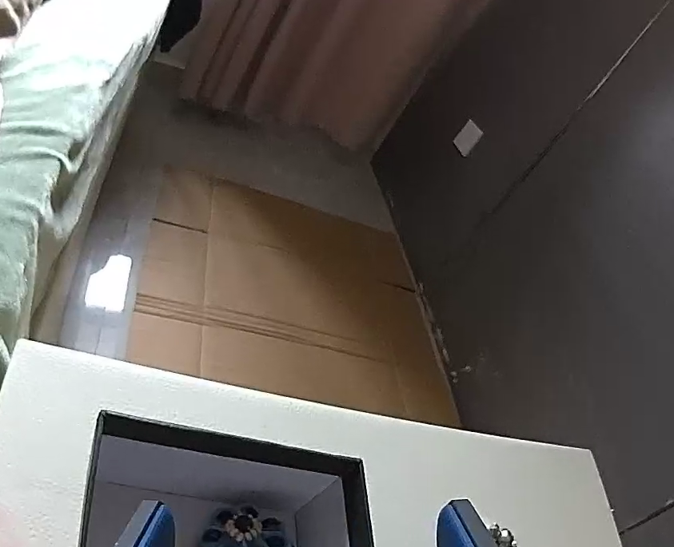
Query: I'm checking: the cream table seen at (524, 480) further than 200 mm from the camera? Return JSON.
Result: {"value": true}
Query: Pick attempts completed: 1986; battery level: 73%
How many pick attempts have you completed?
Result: I have completed 1986 pick attempts.
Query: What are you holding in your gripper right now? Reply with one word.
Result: Nothing
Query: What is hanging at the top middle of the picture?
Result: It is a pinkish-brown curtain.
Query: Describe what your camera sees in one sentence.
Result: A white surface with a dark-edged recess sits in front of two blue gripper tips, with flattened cardboard on the floor beyond it, a pale green-covered bed on the left, a dark wall on the right and a pinkish curtain at the back.
